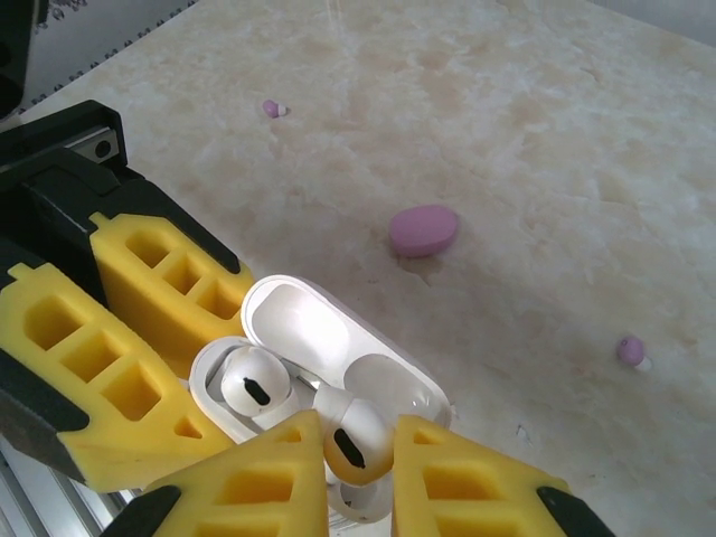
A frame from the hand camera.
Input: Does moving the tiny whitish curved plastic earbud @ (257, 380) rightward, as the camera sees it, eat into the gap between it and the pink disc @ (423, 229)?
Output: Yes.
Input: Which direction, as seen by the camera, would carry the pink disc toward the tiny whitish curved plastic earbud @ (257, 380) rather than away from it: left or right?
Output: Left.
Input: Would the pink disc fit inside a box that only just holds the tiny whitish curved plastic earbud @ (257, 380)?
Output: No.
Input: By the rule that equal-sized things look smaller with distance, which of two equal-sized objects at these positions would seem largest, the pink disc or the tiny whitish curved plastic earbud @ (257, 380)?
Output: The tiny whitish curved plastic earbud.
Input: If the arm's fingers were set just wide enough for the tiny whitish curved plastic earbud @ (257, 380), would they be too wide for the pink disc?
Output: No.
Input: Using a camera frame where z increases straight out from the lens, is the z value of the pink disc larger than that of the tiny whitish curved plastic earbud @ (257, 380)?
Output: Yes.
